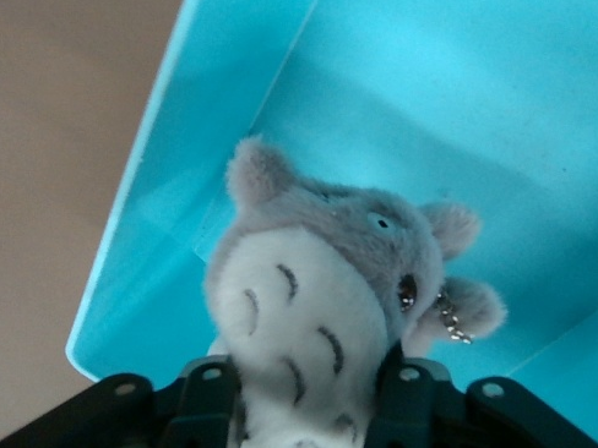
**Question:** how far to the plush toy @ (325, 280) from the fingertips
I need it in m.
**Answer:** 0.056

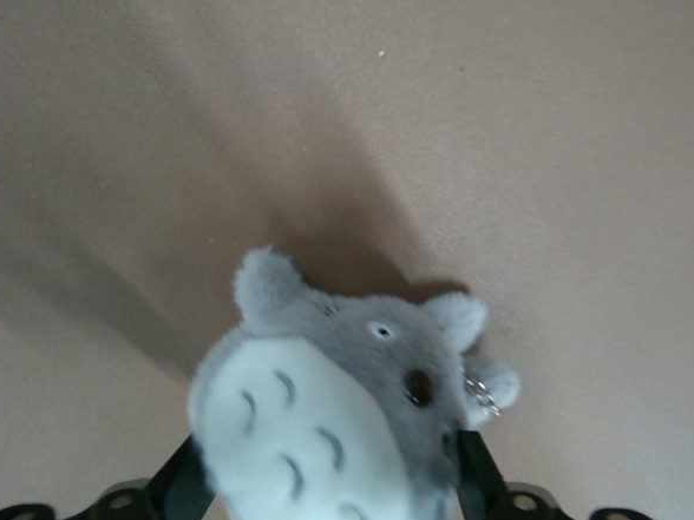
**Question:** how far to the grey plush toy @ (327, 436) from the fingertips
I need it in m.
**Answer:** 0.049

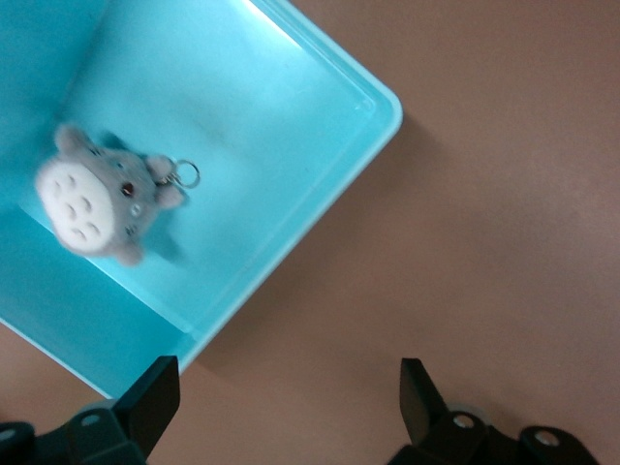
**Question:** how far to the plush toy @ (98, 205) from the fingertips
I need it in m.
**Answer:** 0.211

